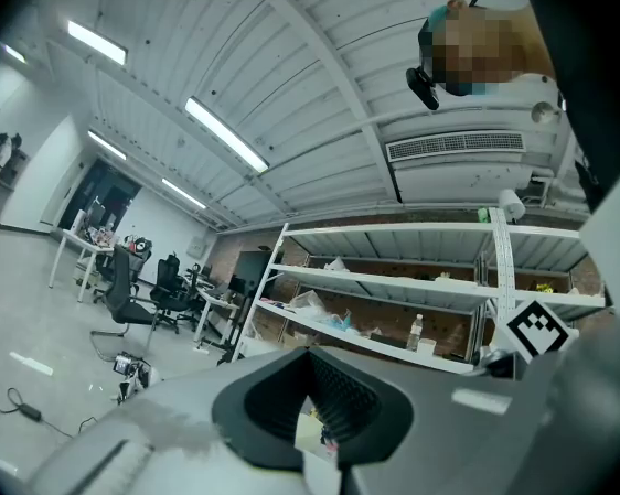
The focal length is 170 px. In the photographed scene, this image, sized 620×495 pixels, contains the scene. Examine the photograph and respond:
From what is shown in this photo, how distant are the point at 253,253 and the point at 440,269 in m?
2.362

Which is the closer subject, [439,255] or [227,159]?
[439,255]

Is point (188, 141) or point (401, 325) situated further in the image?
point (188, 141)

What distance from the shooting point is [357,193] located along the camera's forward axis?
7.611 ft

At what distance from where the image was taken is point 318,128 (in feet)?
5.324

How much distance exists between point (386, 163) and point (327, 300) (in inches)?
62.45

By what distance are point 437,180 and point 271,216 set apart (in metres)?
3.057

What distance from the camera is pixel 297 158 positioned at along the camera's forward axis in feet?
6.772

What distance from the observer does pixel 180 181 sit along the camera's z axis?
3.080 meters

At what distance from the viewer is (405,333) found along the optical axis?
1.240 metres

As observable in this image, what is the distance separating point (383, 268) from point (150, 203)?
5507 mm

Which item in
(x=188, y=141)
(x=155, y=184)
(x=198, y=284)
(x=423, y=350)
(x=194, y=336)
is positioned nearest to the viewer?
(x=423, y=350)

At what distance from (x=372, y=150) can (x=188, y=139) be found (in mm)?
2719

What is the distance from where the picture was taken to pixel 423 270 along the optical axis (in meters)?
1.393

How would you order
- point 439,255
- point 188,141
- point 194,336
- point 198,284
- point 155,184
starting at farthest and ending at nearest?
1. point 155,184
2. point 198,284
3. point 188,141
4. point 194,336
5. point 439,255

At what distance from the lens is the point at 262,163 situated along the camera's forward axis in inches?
69.87

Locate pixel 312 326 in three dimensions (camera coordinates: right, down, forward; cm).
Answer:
(2.4, 56.5, 110.9)

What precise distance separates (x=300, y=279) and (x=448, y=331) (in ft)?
5.074

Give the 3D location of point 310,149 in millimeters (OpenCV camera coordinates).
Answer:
(16, -1194, 1892)

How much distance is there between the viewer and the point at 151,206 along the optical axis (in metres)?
3.404

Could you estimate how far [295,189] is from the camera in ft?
8.671

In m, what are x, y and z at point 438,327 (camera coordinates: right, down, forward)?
(1.078, 0.643, 1.106)
